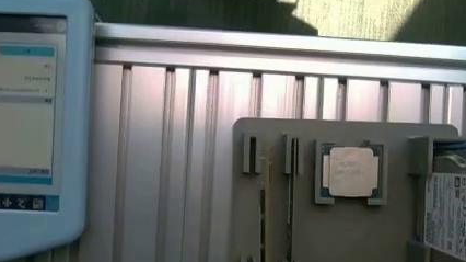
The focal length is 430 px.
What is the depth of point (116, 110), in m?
0.395
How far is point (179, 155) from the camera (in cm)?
39.6
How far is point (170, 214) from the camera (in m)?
0.395
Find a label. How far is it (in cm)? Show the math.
Position in the image: (450, 196)
Opposite edges: (448, 254), (450, 175)
Apparent size = sqrt((450 - 448)**2 + (254 - 175)**2) = 79 px
True size ~ 6.2 cm
Depth = focal length * true size / apparent size = 430 * 6.2 / 79 = 33.7 cm
